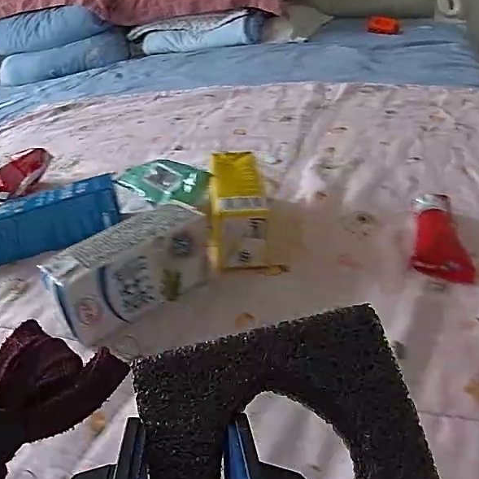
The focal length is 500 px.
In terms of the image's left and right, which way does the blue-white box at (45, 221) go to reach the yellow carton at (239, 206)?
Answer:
right
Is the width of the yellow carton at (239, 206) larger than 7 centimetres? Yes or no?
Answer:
No.
